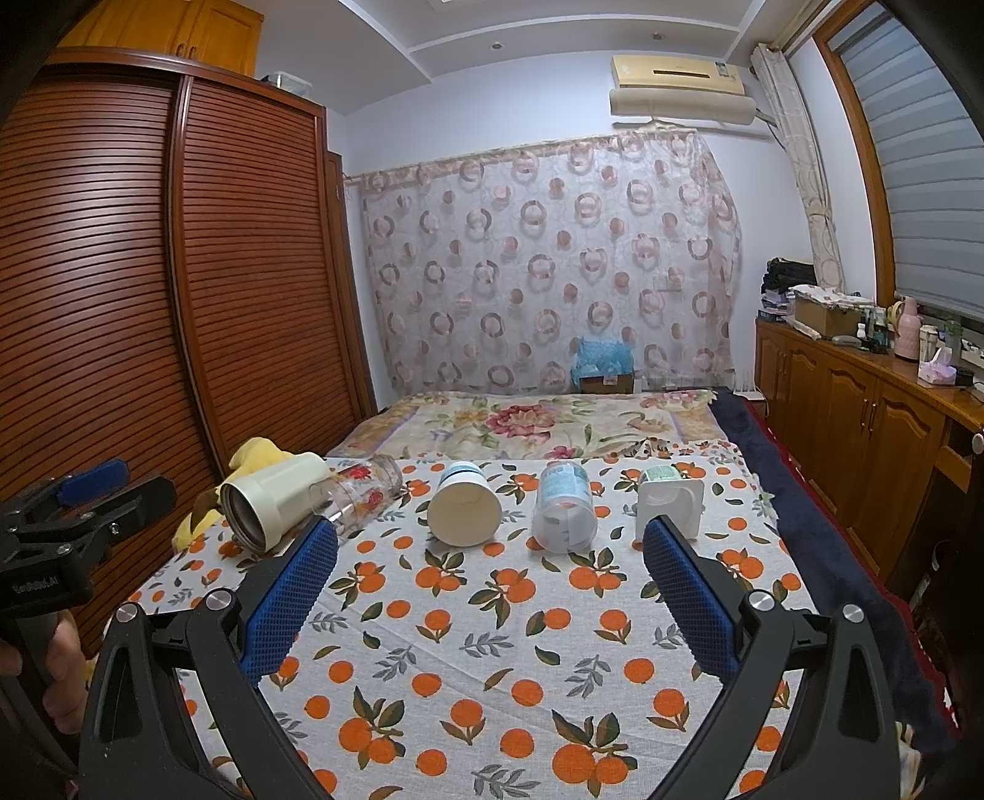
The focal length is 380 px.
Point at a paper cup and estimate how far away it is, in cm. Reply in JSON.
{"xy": [462, 512], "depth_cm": 35.1}
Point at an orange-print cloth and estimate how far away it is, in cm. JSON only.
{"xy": [500, 668], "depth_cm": 22.3}
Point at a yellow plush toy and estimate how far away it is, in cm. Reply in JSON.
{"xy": [257, 454], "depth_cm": 71.5}
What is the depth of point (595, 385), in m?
2.02
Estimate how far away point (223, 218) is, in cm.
81.6
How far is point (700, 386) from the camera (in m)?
2.00
